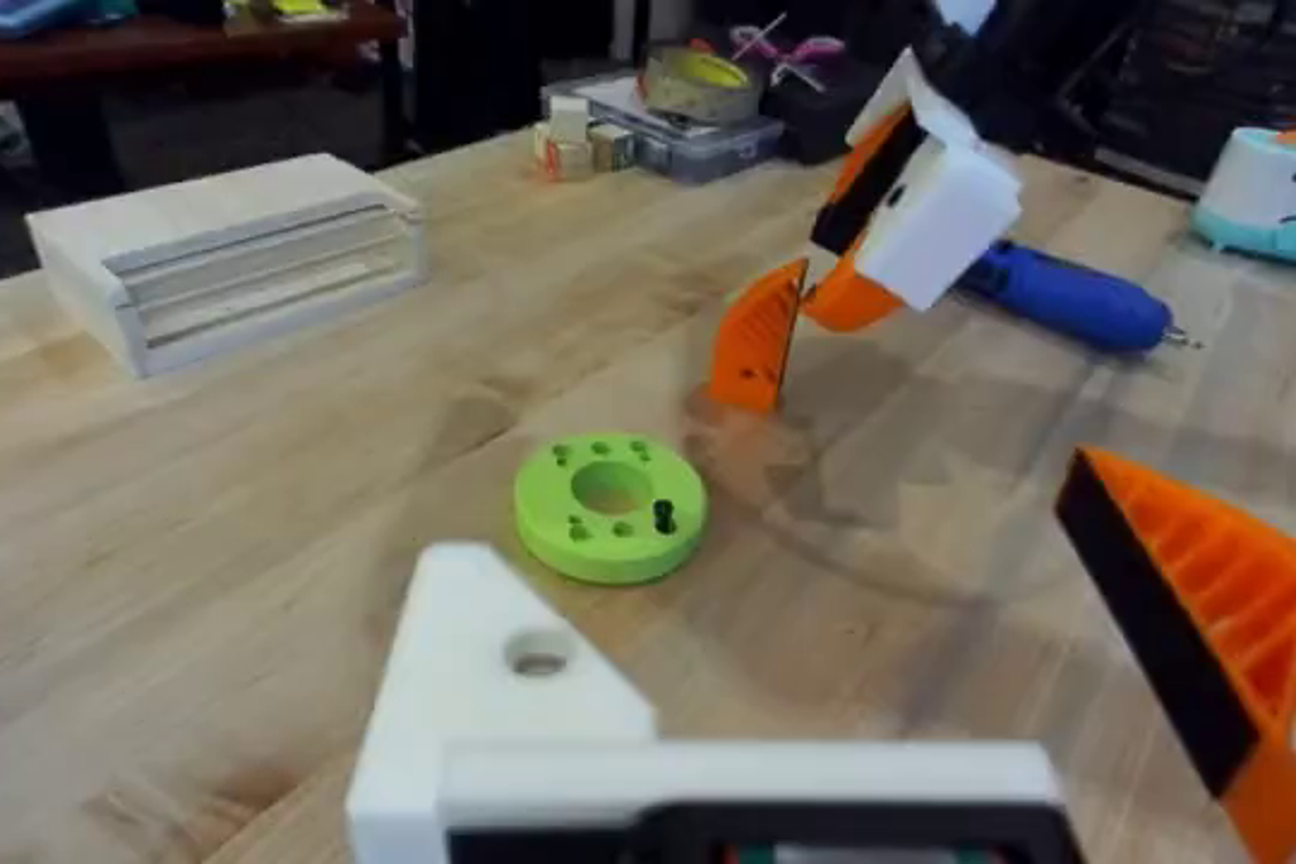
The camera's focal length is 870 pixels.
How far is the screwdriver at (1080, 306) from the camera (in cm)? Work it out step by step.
Actual span ≈ 4.7 cm
Endpoints: (1071, 337), (1093, 269)
Span in the image = sqrt((1093 - 1071)^2 + (337 - 269)^2) = 71 px
Distance = focal length * actual span / span in the image = 870 * 4.7 / 71 = 57.6 cm
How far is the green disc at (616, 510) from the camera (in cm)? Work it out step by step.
Actual span ≈ 8.5 cm
Endpoints: (517, 510), (706, 510)
Span in the image = 706 - 517 = 189 px
Distance = focal length * actual span / span in the image = 870 * 8.5 / 189 = 39.1 cm
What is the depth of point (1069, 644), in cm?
37.7
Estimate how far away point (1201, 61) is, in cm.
145.3
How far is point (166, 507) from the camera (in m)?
0.39
